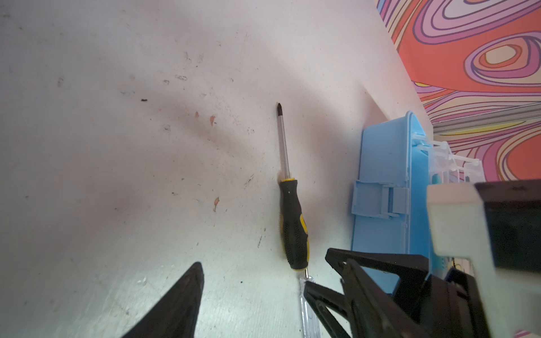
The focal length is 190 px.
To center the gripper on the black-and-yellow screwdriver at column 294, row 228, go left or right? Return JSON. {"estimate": "right"}
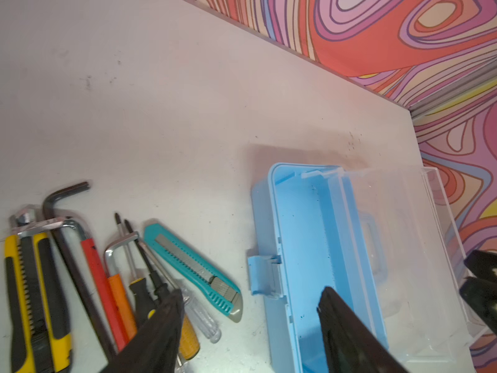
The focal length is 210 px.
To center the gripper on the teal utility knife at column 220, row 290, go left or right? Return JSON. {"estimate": "left"}
